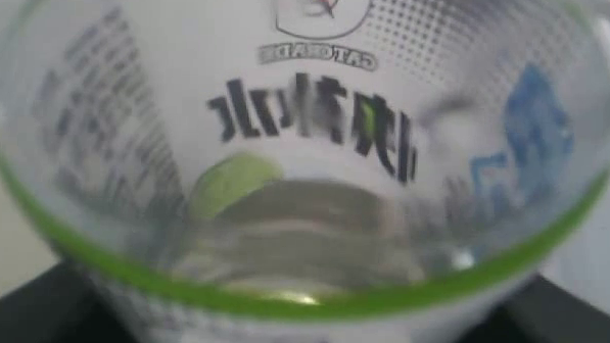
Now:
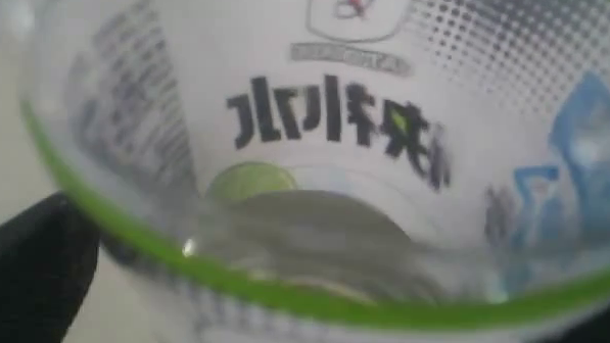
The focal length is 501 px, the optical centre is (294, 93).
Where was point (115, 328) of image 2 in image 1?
out of view
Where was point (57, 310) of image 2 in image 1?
on the gripper
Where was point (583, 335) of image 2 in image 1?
on the gripper
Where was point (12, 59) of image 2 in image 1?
out of view
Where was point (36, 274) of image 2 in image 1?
on the gripper
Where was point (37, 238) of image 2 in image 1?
on the gripper
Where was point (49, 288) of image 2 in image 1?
on the gripper
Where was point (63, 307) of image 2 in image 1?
on the gripper
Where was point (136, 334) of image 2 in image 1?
out of view
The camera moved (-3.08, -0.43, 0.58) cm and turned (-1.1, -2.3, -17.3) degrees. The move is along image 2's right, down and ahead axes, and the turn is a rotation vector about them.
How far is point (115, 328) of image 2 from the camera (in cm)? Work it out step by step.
Same point in image 1: out of view, so can't triangulate
Depth ≈ 16.6 cm
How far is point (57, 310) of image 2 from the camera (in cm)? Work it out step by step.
Same point in image 1: it moves with the camera, so can't triangulate
Depth ≈ 9.8 cm
